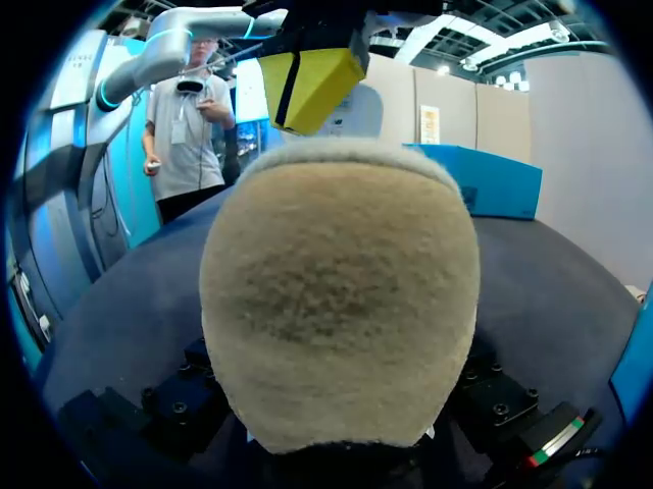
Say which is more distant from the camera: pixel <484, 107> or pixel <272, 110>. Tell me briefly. Pixel <484, 107> is further away.
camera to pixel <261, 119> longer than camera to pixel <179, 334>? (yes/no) Yes.
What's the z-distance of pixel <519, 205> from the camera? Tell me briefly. The depth is 38.1 cm.
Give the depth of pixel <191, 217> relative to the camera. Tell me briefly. 42.1 cm.
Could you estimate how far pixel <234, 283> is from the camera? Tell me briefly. I'd say 4.5 cm.
